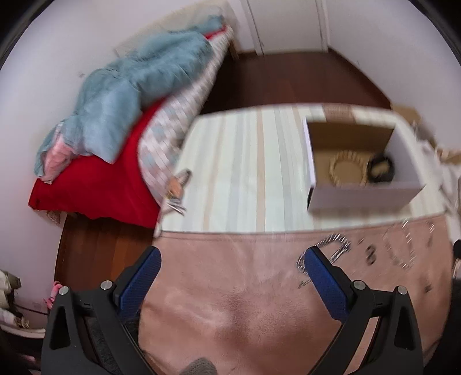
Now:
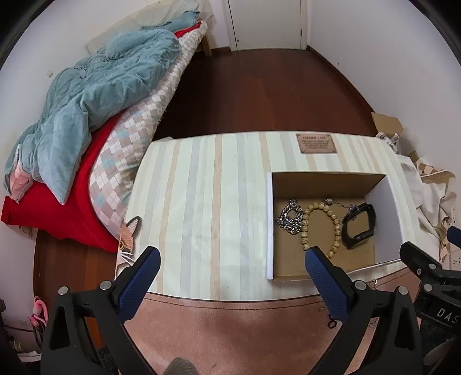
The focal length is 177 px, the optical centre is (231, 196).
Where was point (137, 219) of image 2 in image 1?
[187, 172]
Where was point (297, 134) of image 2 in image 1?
[322, 105]
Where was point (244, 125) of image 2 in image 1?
hidden
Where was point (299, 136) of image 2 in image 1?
[324, 106]
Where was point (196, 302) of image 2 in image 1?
[242, 235]
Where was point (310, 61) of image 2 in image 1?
[332, 62]
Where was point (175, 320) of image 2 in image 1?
[218, 256]
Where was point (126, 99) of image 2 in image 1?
[172, 84]
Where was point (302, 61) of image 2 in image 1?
[325, 63]
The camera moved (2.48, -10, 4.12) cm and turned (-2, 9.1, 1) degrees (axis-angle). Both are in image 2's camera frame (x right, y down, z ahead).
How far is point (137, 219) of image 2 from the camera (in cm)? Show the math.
Match in image 1: (187, 172)
Lens distortion: too large to triangulate
Depth ≈ 28.1 cm
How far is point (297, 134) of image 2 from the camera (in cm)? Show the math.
Match in image 1: (322, 105)
Lens distortion: too large to triangulate
Depth ≈ 30.9 cm
